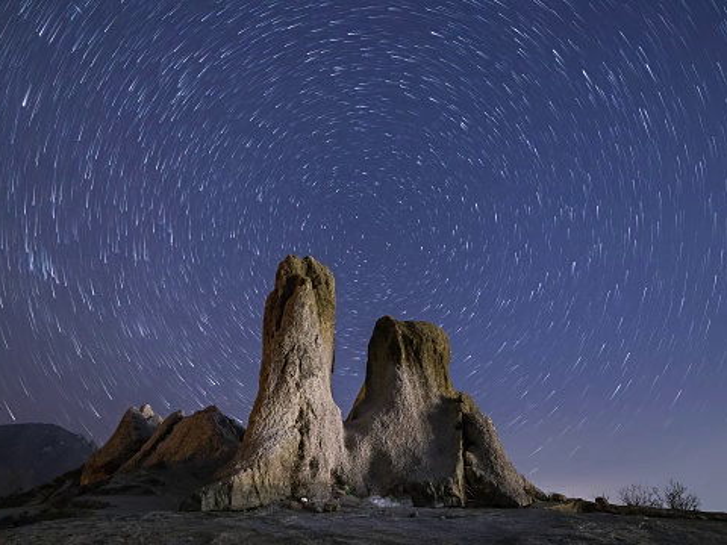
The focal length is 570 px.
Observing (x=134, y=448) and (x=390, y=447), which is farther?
(x=134, y=448)

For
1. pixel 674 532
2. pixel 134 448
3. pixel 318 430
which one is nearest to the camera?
pixel 674 532

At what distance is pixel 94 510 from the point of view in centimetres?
1349

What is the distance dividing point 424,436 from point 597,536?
928 cm

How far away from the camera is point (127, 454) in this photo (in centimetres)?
2372

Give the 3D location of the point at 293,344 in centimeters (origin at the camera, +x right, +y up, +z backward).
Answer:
(-230, -240, -1864)

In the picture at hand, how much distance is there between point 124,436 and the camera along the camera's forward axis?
2462 centimetres

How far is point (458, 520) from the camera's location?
12.9 meters

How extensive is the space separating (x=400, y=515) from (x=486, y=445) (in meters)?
6.54

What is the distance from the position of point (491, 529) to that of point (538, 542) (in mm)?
1728

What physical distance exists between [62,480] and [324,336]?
14.0 m

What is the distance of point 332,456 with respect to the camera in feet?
56.4

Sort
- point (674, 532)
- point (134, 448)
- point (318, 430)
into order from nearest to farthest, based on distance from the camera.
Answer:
point (674, 532), point (318, 430), point (134, 448)

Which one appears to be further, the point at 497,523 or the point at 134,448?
the point at 134,448

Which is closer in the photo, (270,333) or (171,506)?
(171,506)

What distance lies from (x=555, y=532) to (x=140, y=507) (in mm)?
10076

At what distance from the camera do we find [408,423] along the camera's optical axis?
19.9 metres

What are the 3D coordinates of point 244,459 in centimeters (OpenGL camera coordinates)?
(-317, -503, -1520)

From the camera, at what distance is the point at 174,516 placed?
37.7 feet

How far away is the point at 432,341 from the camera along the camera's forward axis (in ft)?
75.3

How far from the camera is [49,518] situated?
39.9 feet

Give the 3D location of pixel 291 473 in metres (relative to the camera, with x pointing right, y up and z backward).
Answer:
(-1.97, -5.56, -15.65)

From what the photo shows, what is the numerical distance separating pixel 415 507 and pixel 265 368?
638 cm
